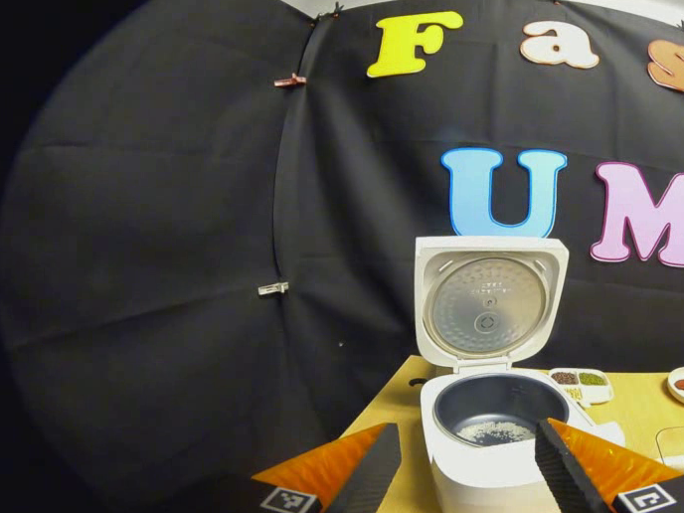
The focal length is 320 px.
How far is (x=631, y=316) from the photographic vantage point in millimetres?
569

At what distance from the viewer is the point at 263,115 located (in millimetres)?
894

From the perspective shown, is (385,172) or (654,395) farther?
(385,172)

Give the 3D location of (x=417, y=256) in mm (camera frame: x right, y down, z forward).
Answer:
(105, 1, 438)

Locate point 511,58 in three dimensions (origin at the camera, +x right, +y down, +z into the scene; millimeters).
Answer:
(408, -681, 665)

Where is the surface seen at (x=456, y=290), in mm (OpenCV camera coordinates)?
(171, 58, 450)

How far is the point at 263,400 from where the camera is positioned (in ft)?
2.98

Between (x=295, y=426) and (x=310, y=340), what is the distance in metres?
0.37

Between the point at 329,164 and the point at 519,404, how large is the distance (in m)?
0.87

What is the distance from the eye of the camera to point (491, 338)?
473 millimetres

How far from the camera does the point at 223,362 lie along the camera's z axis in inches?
31.99

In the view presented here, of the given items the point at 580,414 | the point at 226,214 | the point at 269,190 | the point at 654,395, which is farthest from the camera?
the point at 269,190

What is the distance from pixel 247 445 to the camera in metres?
0.81

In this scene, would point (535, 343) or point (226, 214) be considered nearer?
point (535, 343)

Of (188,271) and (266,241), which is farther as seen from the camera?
(266,241)

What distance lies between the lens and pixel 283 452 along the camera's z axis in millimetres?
929

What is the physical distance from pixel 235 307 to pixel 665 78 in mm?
1477

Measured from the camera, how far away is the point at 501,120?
27.95 inches

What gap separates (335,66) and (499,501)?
49.28 inches

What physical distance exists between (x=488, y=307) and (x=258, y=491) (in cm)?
46.5

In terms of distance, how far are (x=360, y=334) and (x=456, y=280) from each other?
611 millimetres

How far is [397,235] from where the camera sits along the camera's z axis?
88.9cm

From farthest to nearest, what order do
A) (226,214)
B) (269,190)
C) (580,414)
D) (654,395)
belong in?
(269,190), (226,214), (654,395), (580,414)
